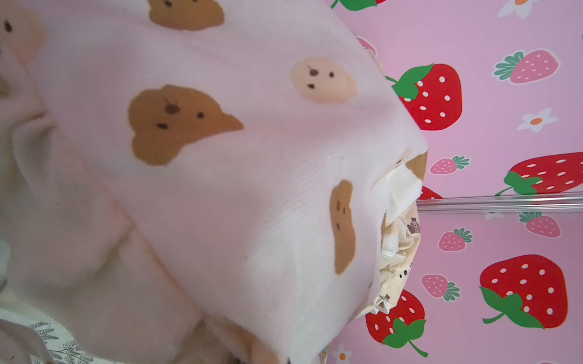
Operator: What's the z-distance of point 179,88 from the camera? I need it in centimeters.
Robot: 10.8 centimeters.
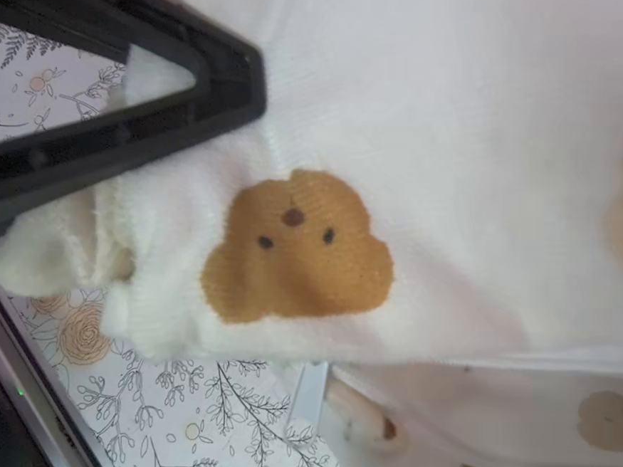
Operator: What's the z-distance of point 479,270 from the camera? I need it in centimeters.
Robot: 9.9 centimeters.
